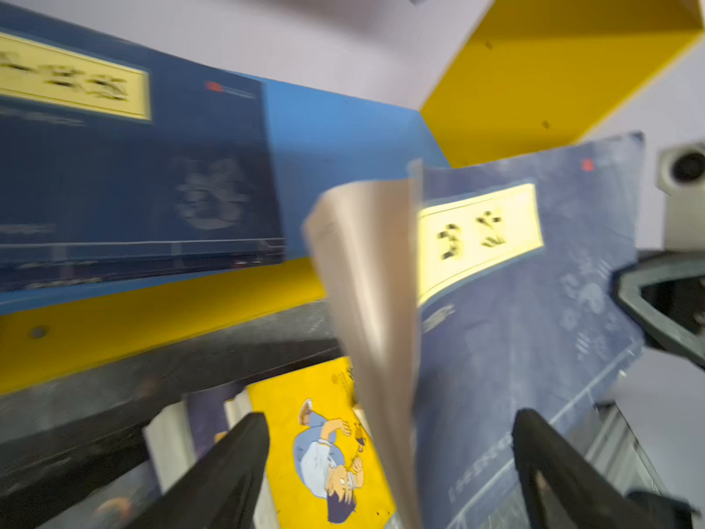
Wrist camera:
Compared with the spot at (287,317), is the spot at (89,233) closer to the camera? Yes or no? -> Yes.
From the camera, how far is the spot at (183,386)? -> 11.9 in.
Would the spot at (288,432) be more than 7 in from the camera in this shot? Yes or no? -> Yes.
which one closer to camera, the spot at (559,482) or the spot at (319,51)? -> The spot at (559,482).
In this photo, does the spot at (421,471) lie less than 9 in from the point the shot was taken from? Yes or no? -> Yes.
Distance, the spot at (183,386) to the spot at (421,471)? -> 10.9 in.
